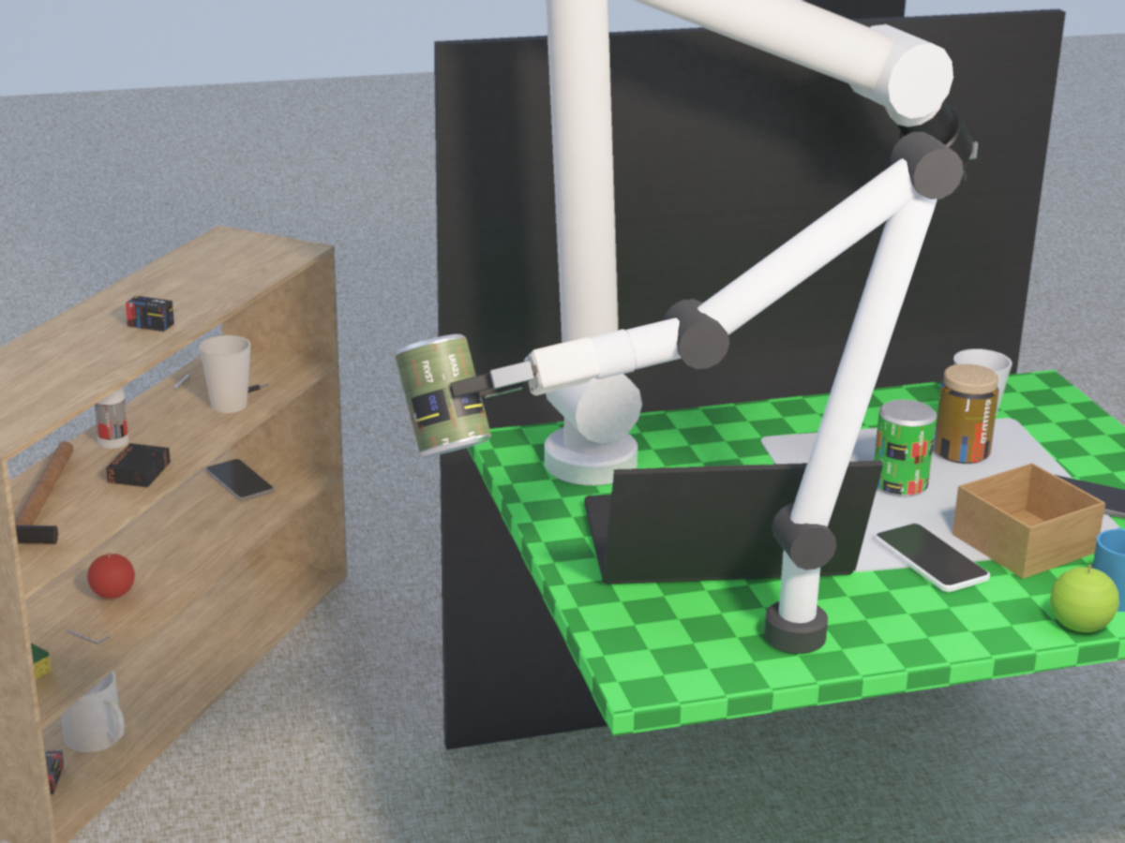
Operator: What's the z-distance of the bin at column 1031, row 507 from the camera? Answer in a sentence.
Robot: I'd estimate 2.36 m.
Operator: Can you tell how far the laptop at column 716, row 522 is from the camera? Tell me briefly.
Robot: Looks like 2.13 m.
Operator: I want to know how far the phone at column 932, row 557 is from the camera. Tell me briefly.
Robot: Close to 2.25 m.
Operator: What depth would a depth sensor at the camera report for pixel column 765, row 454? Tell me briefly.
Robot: Depth: 2.52 m.
